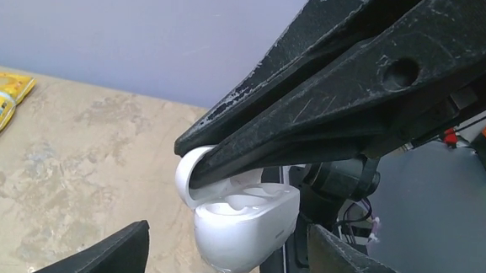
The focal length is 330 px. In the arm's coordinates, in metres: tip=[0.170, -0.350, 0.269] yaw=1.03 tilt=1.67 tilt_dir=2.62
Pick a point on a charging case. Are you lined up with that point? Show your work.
Charging case: at (245, 216)
Where the gripper would land if lowered vertically: (226, 231)
Gap right in the picture ≈ 0.003 m
Gap up in the picture ≈ -0.020 m, after correcting for the viewing angle (in raw pixels, the point is above the landing spot)
Picture right, in the arm's axes = (cos(yaw), sin(yaw)) = (cos(1.03), sin(1.03)) = (0.515, 0.857)
Picture up, in the arm's axes = (-sin(yaw), cos(yaw)) = (-0.857, 0.515)
Move = gap right × picture right + gap up × picture up = 0.003 × (0.515, 0.857) + (-0.020) × (-0.857, 0.515) = (0.019, -0.008) m
Goal = tip + move = (0.170, -0.350) + (0.019, -0.008) = (0.189, -0.358) m
Distance to move = √(0.019² + (-0.008)²) = 0.021 m
Lined up (within 0.02 m)? 0.021 ≥ 0.02, so no
